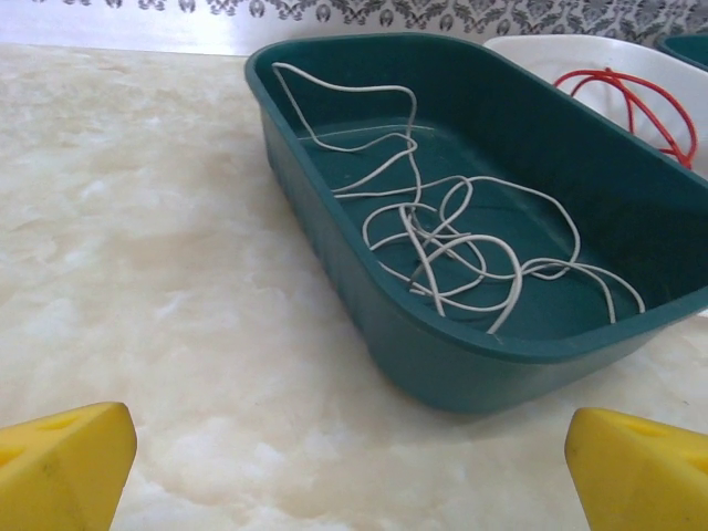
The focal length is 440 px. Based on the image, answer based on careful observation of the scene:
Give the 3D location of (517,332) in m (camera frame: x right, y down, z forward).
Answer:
(0.080, 0.030, 0.203)

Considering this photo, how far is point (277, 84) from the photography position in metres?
0.27

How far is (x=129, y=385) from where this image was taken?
6.66 inches

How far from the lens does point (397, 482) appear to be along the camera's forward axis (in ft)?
0.51

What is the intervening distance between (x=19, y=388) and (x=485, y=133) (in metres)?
0.29

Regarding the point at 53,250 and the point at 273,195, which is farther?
the point at 273,195

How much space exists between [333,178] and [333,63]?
7.7 cm

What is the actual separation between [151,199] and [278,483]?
17.6 cm

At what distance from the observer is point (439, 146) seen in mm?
313

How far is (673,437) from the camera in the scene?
2.98 inches

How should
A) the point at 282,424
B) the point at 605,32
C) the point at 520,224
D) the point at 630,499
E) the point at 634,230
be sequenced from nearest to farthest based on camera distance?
1. the point at 630,499
2. the point at 282,424
3. the point at 634,230
4. the point at 520,224
5. the point at 605,32

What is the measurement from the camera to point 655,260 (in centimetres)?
20.3

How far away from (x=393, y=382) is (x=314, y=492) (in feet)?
0.17

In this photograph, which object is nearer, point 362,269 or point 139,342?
point 362,269

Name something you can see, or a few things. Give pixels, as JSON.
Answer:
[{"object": "red cable", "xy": [631, 100]}, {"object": "white cable", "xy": [443, 238]}]

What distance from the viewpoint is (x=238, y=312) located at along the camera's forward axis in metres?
0.20

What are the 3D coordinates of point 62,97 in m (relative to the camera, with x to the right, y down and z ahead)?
(-0.213, -0.128, 0.322)

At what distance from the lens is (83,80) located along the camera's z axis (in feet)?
1.13
